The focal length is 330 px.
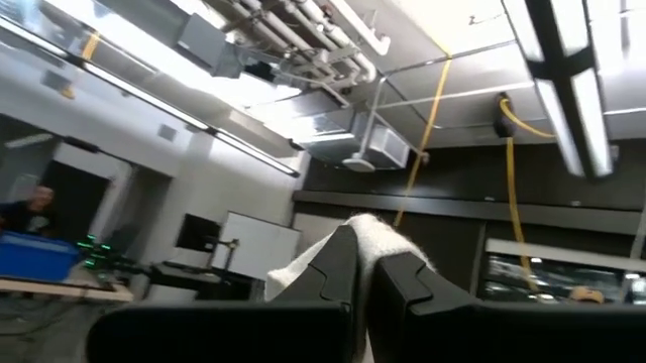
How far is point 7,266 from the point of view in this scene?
215.7 cm

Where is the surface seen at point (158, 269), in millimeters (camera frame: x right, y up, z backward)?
(-1516, -774, -2940)

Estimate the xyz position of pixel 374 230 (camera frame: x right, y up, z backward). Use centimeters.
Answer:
(1.4, -1.4, -9.6)

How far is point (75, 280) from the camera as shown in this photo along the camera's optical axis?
248.8cm

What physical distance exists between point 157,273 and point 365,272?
3.309 m

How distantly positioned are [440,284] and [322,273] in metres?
0.024

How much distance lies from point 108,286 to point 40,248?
23.02 inches

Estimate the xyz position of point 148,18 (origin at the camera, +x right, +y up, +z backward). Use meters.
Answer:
(-1.542, 1.445, -2.808)

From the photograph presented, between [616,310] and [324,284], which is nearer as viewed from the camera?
[616,310]

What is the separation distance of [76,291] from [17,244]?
1.615ft

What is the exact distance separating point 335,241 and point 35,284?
9.747 feet

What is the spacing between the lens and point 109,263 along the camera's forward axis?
2.905m

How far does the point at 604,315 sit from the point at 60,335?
3.620 metres

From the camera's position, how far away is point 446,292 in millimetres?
61

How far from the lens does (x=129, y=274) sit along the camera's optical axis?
2.946 m

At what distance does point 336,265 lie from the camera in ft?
0.240

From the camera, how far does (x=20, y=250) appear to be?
7.245ft

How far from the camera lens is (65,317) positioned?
8.674 ft

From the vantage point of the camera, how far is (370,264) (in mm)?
80
